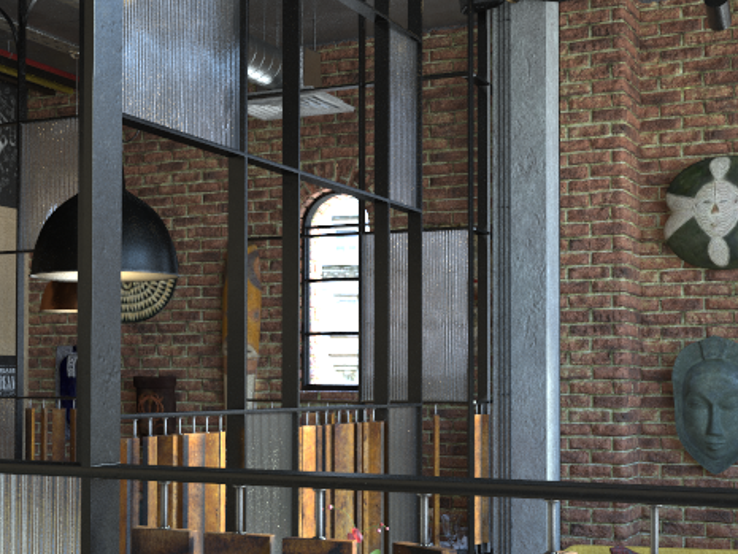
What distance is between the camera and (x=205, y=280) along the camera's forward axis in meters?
7.84

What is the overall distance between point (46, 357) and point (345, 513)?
14.3ft

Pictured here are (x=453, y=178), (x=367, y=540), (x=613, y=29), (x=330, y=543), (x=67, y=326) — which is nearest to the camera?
(x=330, y=543)

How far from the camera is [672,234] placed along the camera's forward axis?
6.90 m

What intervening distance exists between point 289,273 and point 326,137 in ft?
12.4

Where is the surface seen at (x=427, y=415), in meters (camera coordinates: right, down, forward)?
(0.29, 0.71, 7.35)

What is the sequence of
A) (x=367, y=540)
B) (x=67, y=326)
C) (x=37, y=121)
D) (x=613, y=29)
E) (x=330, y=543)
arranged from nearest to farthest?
(x=330, y=543), (x=367, y=540), (x=37, y=121), (x=613, y=29), (x=67, y=326)

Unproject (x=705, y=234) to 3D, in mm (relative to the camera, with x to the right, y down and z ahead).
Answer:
(1505, -188, 6817)

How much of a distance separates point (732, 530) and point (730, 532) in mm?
11

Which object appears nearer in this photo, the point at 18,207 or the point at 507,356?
the point at 507,356

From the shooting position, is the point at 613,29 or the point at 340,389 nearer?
the point at 613,29

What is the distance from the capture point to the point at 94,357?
1.22 m

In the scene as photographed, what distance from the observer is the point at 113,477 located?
3.93 ft

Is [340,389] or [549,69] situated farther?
[340,389]

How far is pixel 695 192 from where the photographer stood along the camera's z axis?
22.4 feet

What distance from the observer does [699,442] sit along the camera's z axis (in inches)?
268

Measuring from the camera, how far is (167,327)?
791 centimetres

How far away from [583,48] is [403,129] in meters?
2.23

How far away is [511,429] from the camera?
563 centimetres

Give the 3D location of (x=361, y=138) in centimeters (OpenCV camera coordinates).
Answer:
(-4, -54, 565)

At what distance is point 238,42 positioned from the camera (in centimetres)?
366

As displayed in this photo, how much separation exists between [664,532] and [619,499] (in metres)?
6.06

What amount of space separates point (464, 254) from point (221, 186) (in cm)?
266
